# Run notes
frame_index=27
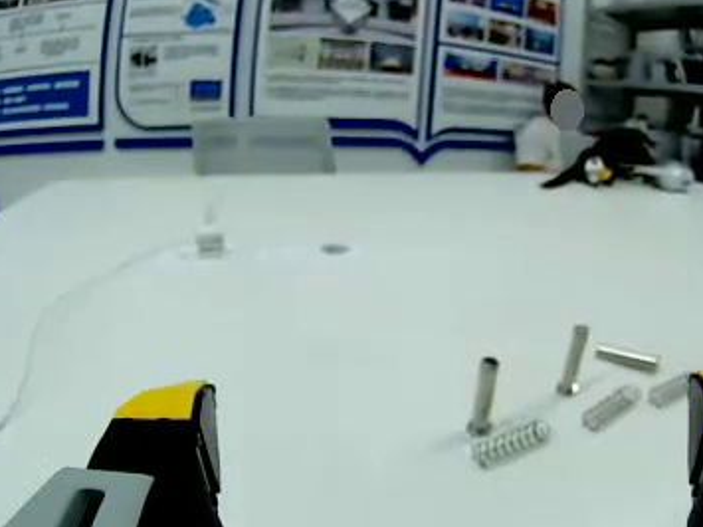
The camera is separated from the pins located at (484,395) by 0.24 metres.
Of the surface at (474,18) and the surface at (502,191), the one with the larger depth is the surface at (474,18).
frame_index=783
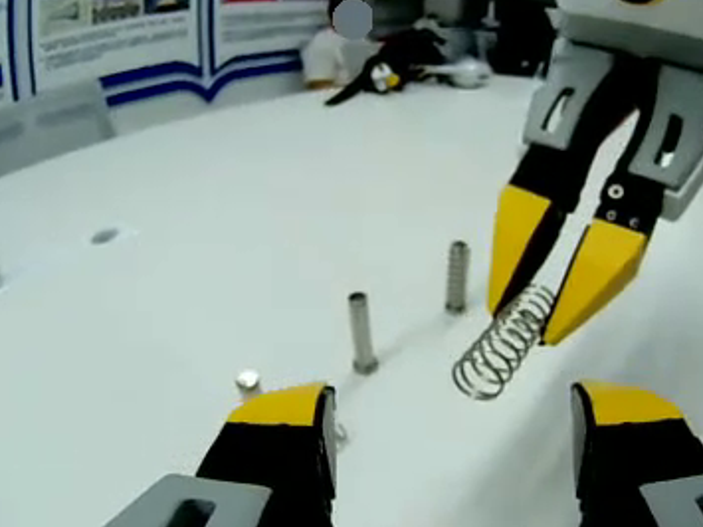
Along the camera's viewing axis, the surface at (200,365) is 0.29 metres out.
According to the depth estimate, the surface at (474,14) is 3.05 metres from the camera.
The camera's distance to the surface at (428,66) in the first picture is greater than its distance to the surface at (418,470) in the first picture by 1.96 metres.
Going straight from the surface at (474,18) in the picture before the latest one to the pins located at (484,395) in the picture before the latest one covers 2.51 metres.
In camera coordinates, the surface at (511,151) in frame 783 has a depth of 0.64 metres.
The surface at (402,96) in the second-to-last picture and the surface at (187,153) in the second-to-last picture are 1.25 metres apart.
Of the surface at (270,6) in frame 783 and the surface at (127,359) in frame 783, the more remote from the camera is the surface at (270,6) in frame 783.
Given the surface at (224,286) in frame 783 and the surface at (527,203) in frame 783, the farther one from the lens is the surface at (224,286) in frame 783.
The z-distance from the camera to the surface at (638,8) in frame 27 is 1.87 metres.
